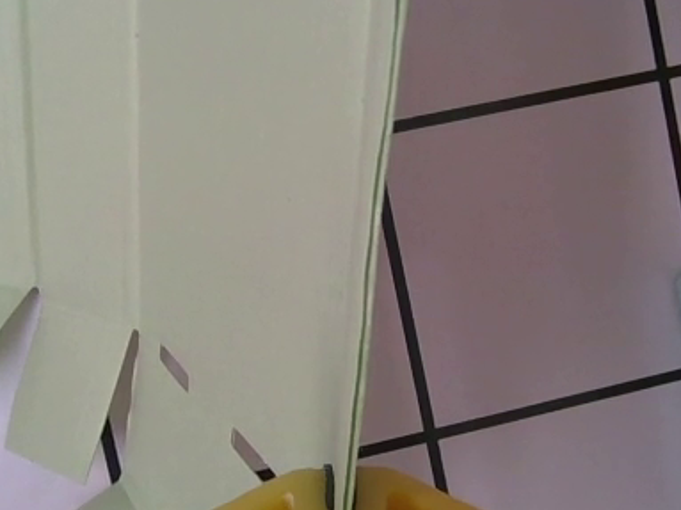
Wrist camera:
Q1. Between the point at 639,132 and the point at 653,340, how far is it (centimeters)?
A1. 6.9 centimeters.

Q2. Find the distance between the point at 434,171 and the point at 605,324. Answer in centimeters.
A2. 7.7 centimeters.

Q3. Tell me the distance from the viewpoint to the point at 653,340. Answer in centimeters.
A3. 23.6 centimeters.

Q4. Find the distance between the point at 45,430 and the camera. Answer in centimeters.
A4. 20.7 centimeters.

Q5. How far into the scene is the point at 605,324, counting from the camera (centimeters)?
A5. 23.4 centimeters.

